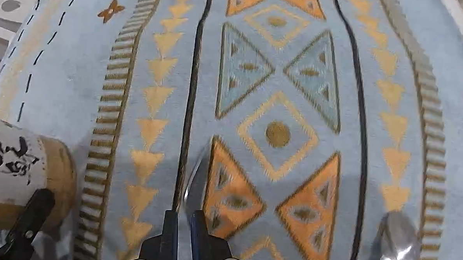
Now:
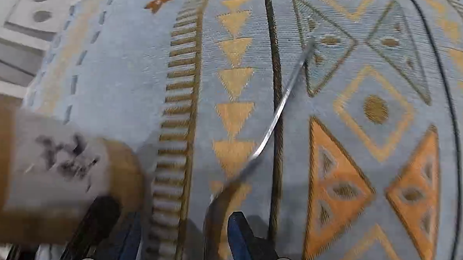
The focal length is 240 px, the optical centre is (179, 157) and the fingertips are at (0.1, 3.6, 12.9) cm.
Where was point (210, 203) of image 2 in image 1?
[124, 202]
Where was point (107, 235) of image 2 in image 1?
[42, 222]
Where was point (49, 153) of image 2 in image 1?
out of view
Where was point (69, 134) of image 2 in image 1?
[16, 136]
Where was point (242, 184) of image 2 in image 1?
[151, 188]
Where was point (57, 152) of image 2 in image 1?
[6, 152]
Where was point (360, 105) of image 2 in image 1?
[263, 129]
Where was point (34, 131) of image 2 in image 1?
out of view
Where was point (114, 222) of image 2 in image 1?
[48, 212]
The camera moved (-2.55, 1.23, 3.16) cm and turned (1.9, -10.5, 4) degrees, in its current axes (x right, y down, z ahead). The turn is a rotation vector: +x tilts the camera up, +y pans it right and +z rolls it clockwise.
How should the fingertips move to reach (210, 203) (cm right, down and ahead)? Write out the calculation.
Match in image 1: (124, 202)
Lens distortion: small
Without the rotation = (124, 202) rotated by (-1.9, 10.5, -4) degrees = (172, 211)
Parallax in x = 172 - 210 = -38 px
Pixels from centre = 172 - 179 = -7 px
Depth = (focal length · move right - pixels from centre · move ahead) / parallax = (240 · (-2.55) - (-7) · 3.16) / (-38) = (-612 - (-22.12)) / (-38) = -589.88 / (-38) = 15.5 cm
Right of the camera = (x - centre x) · depth / focal length = (210 - 179) · 15.5 / 240 = 2.0 cm
Down from the camera = (y - centre y) · depth / focal length = (203 - 157) · 15.5 / 240 = 3.0 cm
Offset = (right, down, depth) - fingertips = (2.0, 3.0, 15.5) - (0.1, 3.6, 12.9) = (1.9, -0.6, 2.6) cm
Would the fingertips close on that exact spot? no
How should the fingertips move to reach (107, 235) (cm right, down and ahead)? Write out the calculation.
Match in image 1: (42, 222)
Lens distortion: too large to triangulate
Depth ≈ 12.9 cm
Right of the camera ≈ -4.2 cm
Down from the camera ≈ 4.5 cm
Offset = (right, down, depth) - fingertips = (-4.2, 4.5, 12.9) - (0.1, 3.6, 12.9) = (-4.3, 0.9, 0.0) cm
Would the fingertips close on that exact spot? maybe
